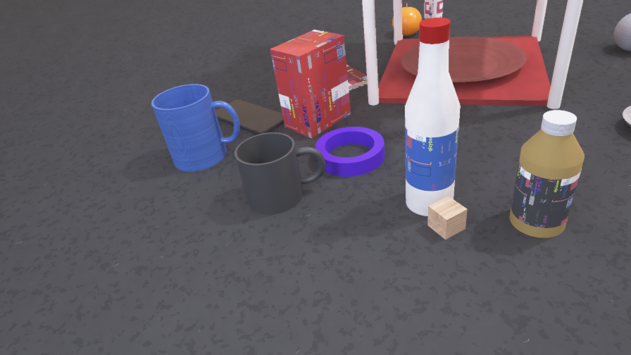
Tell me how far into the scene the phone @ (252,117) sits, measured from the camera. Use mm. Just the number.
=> 815
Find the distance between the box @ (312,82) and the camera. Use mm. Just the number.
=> 694
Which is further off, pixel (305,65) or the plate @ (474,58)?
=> plate @ (474,58)
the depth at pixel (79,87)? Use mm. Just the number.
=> 1089
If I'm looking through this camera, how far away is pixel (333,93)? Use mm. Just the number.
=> 739
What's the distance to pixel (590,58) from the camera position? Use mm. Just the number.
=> 856
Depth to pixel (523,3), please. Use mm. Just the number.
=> 1182
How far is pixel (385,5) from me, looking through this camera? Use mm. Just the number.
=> 1335
